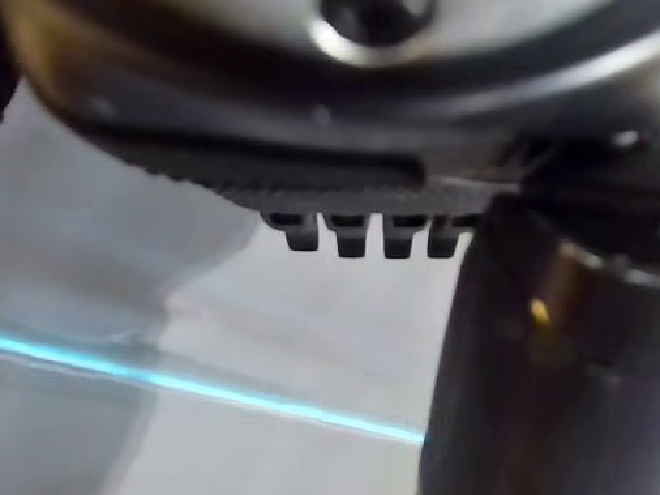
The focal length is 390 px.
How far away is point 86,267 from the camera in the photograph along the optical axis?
15.2cm

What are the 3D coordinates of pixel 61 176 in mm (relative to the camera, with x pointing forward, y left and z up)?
(147, 89, 23)

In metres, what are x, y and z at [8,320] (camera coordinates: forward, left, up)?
(0.148, 0.111, -0.026)

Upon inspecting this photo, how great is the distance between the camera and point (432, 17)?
1.73 inches

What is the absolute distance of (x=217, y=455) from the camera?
17.6 centimetres

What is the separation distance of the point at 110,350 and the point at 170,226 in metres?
0.053

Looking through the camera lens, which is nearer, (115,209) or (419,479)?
(419,479)

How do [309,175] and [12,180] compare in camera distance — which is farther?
[12,180]

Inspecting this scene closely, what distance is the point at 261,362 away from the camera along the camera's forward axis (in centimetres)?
17.6

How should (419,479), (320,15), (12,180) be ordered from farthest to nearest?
(12,180) > (419,479) > (320,15)

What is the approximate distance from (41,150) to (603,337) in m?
0.167

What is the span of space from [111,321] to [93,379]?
0.079 ft

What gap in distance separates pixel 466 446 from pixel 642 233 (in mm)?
40

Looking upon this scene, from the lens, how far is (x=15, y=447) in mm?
153

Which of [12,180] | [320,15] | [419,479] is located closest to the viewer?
[320,15]

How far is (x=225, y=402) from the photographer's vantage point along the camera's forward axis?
174mm

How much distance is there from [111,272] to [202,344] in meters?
0.043

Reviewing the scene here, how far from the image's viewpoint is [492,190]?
0.060 meters

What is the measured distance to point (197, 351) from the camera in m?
0.167

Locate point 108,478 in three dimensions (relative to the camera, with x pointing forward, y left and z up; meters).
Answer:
(0.128, 0.071, -0.075)

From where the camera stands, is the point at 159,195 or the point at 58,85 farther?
the point at 159,195

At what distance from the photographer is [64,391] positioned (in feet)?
0.510
